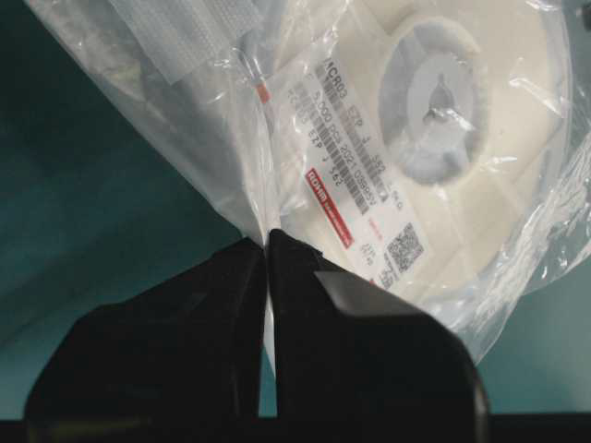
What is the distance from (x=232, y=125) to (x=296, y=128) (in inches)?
0.84

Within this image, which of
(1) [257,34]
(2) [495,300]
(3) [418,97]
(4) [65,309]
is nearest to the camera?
(4) [65,309]

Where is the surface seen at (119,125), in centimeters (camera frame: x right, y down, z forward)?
(-4.1, -2.3, 14.7)

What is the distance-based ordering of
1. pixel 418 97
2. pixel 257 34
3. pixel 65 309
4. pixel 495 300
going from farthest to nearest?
pixel 495 300
pixel 418 97
pixel 257 34
pixel 65 309

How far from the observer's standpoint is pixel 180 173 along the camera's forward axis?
0.162 m

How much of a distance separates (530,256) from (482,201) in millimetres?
46

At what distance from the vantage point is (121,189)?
0.473 ft

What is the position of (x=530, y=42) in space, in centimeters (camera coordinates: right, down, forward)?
(9.8, -7.0, 23.3)

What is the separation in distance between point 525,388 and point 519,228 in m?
0.081

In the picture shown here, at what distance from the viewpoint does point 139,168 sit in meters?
0.146

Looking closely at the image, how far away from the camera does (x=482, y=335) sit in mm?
240

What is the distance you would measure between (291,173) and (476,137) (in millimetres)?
81

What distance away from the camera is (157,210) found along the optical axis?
0.493ft

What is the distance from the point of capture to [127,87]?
0.158 m

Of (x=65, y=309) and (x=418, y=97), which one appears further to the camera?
(x=418, y=97)

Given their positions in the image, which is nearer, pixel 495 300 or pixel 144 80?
pixel 144 80

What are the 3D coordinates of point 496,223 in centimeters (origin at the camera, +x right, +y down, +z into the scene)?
(8.5, 0.2, 23.5)

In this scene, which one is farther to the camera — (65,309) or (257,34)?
(257,34)

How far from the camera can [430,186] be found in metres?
0.205

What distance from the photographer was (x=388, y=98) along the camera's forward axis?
0.189 m

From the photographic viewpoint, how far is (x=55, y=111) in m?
0.133

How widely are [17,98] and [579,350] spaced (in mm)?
286

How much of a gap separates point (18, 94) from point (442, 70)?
0.134m
